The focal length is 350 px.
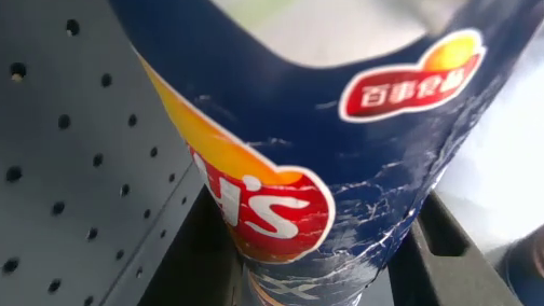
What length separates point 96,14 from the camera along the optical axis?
0.429 feet

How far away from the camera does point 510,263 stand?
20.9 cm

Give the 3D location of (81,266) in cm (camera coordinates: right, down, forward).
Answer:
(-8.4, 5.0, 15.5)

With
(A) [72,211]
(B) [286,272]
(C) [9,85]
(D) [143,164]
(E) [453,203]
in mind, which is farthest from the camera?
(E) [453,203]

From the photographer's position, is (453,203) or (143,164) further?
(453,203)

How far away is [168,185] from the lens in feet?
0.667

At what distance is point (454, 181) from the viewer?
0.823 ft

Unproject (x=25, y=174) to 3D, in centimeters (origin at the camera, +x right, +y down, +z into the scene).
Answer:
(-8.4, 0.7, 12.1)

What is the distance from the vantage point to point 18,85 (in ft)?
0.367

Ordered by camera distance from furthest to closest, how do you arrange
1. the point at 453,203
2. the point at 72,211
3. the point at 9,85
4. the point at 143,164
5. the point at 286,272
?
the point at 453,203 > the point at 143,164 > the point at 72,211 > the point at 9,85 > the point at 286,272

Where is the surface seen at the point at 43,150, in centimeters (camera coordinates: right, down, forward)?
(-8.0, -0.1, 12.5)

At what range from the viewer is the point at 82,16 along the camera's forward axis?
0.126m

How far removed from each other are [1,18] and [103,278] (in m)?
0.120

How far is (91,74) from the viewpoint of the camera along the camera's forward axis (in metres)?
0.136

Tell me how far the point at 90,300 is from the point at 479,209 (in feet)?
0.792

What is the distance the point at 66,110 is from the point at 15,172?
0.089ft

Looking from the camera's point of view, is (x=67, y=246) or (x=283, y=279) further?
(x=67, y=246)

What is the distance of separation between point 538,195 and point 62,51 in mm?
294

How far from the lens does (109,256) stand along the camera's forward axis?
17.1cm

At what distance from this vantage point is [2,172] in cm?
11.4

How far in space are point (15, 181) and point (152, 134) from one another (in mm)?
68

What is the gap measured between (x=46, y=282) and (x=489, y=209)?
25.8cm

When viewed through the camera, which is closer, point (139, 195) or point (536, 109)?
point (139, 195)
